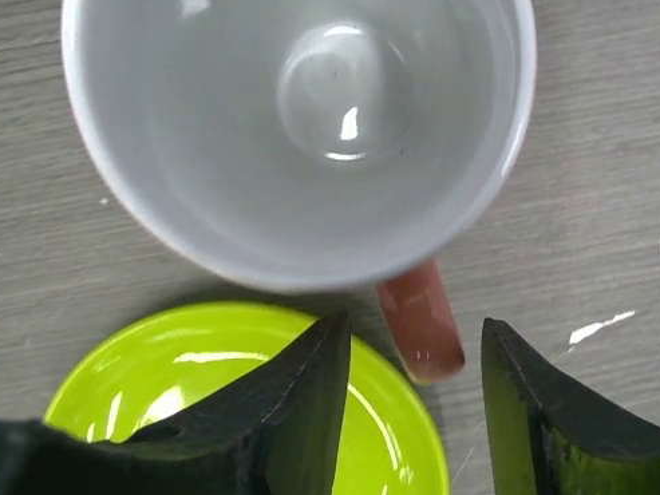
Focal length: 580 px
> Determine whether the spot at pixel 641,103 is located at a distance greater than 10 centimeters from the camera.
Yes
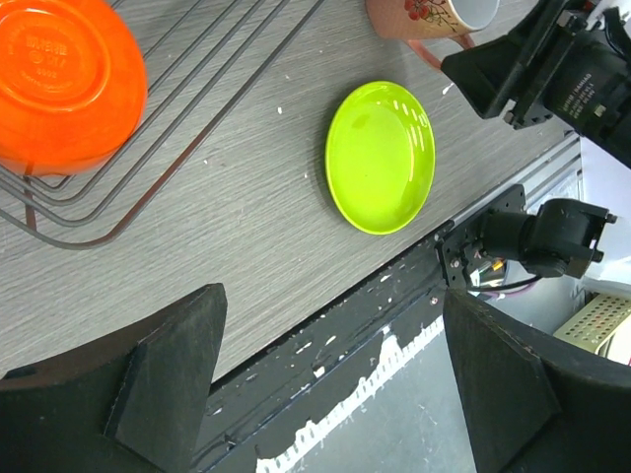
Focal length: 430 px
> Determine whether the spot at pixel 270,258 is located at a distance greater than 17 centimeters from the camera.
Yes
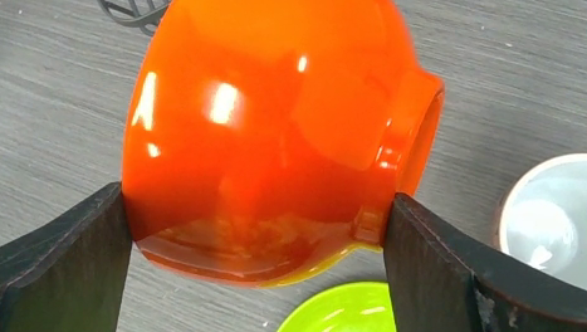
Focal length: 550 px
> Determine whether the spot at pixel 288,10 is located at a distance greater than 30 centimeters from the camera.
No
